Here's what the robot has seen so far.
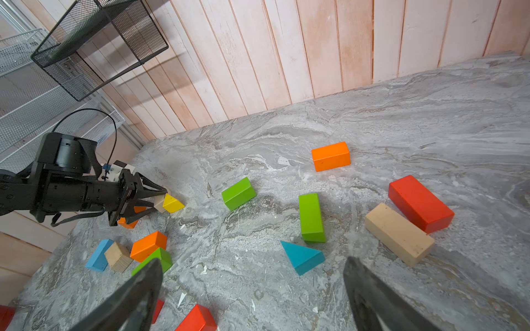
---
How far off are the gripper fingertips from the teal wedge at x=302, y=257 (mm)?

164 mm

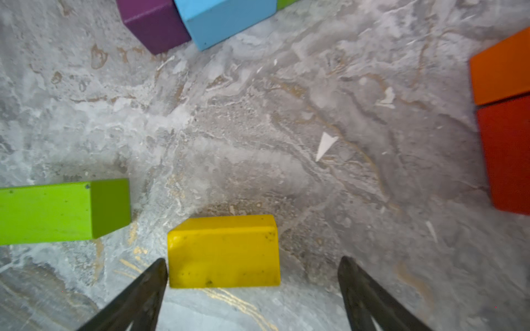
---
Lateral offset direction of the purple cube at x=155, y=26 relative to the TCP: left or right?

Left

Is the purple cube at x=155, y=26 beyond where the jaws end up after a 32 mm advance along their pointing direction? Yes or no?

Yes

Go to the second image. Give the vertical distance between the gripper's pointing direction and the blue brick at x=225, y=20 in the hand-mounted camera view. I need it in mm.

Up by 110 mm

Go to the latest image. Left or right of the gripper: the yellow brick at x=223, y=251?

Left

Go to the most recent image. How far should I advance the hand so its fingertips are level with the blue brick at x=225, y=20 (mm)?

73 mm

